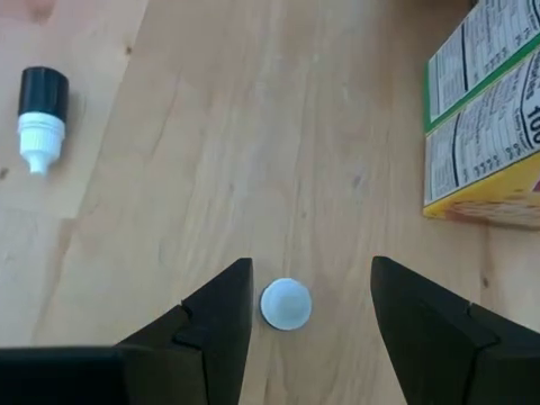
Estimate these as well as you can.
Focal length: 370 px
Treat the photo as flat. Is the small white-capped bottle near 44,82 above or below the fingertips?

Above.

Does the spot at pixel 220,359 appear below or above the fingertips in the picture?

Below.

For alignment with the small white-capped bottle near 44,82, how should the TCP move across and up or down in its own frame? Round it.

Left: 11 centimeters, up: 5 centimeters.

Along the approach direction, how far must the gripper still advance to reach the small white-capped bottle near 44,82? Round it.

Around 7 centimeters.

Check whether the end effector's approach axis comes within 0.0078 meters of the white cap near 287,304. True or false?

False.

